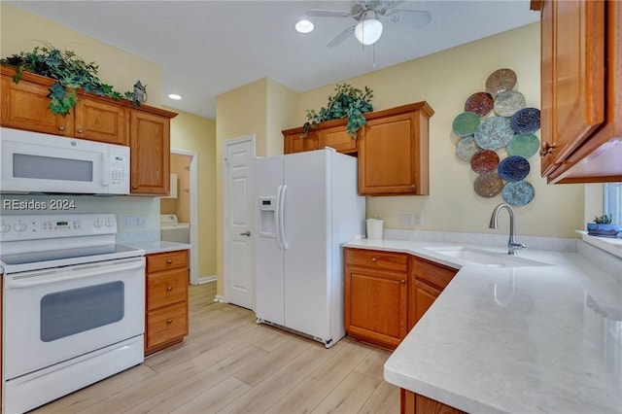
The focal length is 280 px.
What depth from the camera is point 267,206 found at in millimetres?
2918

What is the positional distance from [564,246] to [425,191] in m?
1.13

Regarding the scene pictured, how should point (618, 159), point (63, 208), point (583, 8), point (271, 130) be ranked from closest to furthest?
point (583, 8) → point (618, 159) → point (63, 208) → point (271, 130)

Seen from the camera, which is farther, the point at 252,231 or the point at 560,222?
the point at 252,231

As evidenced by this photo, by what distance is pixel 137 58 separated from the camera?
2883 mm

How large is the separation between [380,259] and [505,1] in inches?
87.9

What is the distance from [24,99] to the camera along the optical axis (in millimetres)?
1936

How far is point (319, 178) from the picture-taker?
2561 mm

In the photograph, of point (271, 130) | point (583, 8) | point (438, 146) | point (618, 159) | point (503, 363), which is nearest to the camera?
point (583, 8)

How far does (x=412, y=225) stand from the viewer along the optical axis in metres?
2.92

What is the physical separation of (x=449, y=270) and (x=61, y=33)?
3.66 meters

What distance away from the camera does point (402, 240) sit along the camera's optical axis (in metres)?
2.93

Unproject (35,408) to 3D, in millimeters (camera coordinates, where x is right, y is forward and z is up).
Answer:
(-1717, 1734, -1256)

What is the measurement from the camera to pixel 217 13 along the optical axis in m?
2.24

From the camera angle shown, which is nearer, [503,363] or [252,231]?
[503,363]

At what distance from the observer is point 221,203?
3.80 metres

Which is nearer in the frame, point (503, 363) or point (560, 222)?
point (503, 363)

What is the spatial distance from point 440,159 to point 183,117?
3796 mm

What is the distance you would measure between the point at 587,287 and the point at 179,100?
458 cm

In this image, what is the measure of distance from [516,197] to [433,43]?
5.30 feet

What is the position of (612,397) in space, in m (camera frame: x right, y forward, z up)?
(0.54, 0.50, -0.34)

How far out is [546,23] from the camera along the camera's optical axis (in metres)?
1.00

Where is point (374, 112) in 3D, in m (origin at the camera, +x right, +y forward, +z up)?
(0.65, 2.83, 0.96)
